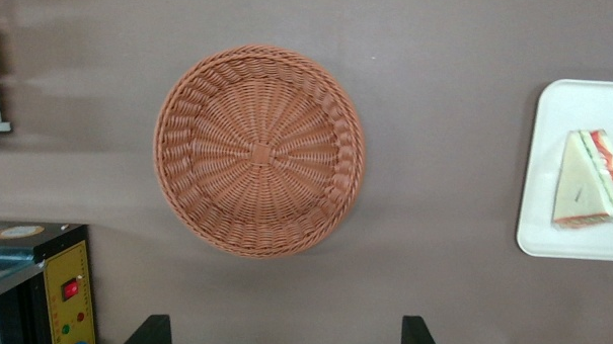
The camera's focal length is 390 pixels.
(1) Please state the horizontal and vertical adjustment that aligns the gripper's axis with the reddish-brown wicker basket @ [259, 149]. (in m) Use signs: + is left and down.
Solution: +0.073, -0.051
